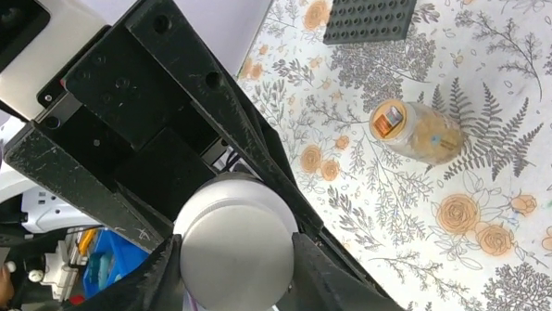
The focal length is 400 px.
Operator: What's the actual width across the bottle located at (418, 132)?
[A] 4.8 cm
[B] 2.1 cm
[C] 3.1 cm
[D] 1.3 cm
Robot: A
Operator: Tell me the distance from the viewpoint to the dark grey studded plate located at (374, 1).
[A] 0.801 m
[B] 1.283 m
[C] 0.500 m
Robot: C
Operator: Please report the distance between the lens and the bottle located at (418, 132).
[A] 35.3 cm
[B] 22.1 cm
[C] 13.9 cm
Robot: A
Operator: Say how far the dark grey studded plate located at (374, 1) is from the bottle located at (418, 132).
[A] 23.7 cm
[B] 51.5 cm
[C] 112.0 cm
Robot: A
